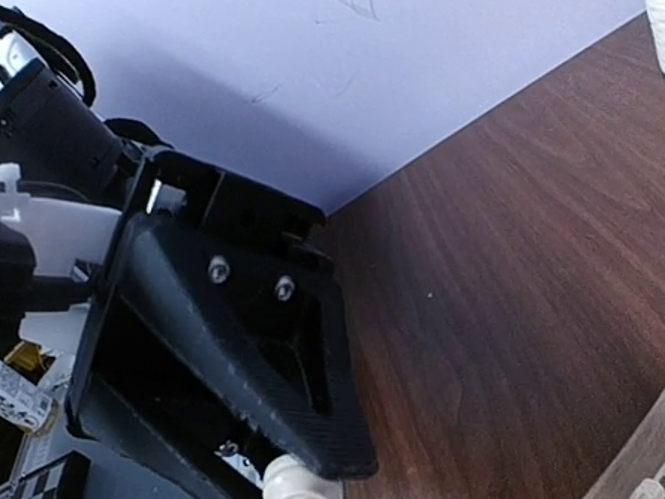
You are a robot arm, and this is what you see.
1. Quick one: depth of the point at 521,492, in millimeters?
Estimated at 239 millimeters.
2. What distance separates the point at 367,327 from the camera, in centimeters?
Depth: 41.0 centimeters.
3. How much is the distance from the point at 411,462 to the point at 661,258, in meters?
roughly 0.206 meters
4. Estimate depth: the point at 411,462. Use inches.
Its depth is about 11.6 inches.
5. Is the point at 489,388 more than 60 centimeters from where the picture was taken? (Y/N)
N
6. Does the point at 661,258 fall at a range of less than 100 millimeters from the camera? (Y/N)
N
